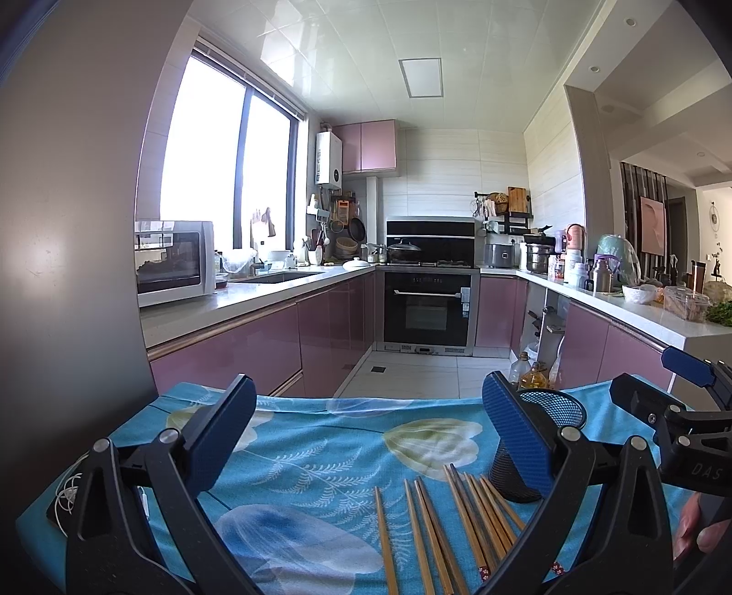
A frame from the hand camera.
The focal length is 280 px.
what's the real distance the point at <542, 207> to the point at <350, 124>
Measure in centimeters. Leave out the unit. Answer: 211.8
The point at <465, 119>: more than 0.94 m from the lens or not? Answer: Yes.
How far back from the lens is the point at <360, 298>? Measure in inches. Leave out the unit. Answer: 85.1
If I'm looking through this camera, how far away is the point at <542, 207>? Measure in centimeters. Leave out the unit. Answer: 217.4
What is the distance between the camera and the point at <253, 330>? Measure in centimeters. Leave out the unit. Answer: 86.9
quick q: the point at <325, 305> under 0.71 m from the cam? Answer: No.
